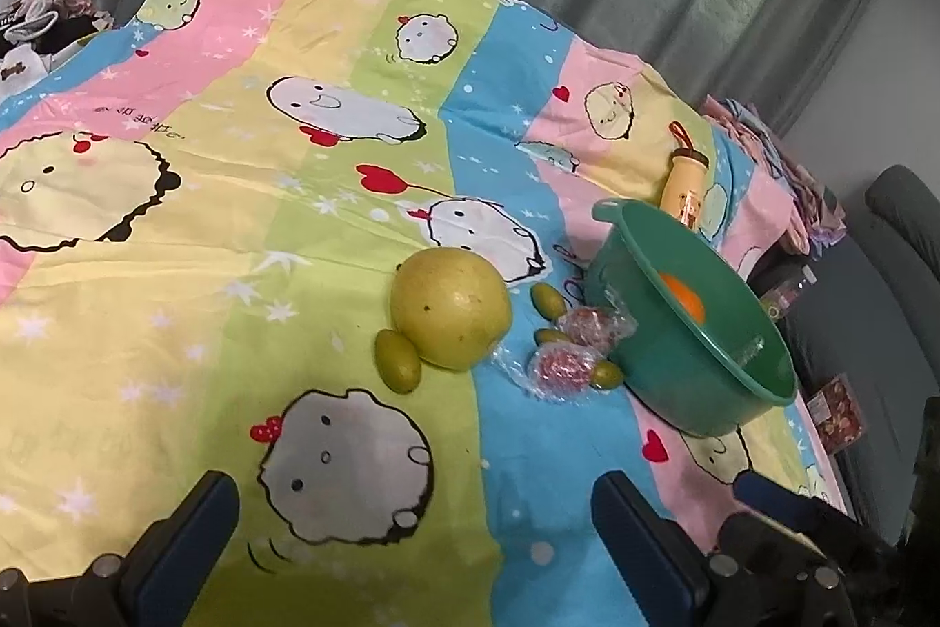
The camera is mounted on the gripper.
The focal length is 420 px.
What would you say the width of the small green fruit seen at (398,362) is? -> Close to 0.020 m.
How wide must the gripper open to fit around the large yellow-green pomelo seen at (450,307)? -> The large yellow-green pomelo seen at (450,307): about 0.060 m.
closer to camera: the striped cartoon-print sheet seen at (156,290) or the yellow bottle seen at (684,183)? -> It looks like the striped cartoon-print sheet is nearer.
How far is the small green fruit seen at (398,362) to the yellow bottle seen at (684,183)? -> Roughly 0.581 m.
